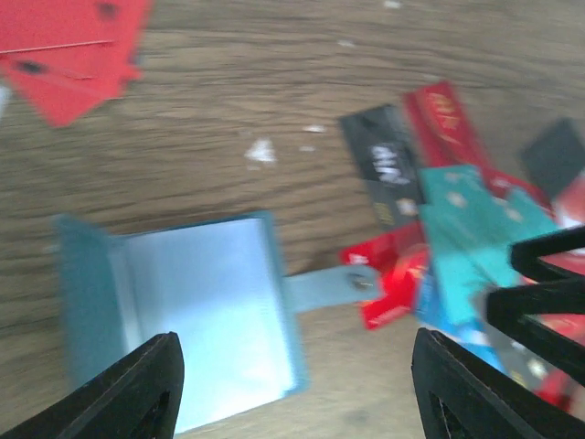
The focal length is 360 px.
Do you agree or disagree: the gripper isn't to the left of the red VIP card at x=397, y=253 in the wrist camera image.
Answer:
disagree
When adding a border on one side to centre the red VIP card at x=397, y=253, which side is left without a border, left or right?
Answer:
left
If I slice the image with a vertical cut through the gripper, which piece, right or left, would not contain the black card at x=377, y=134?
Answer:
left
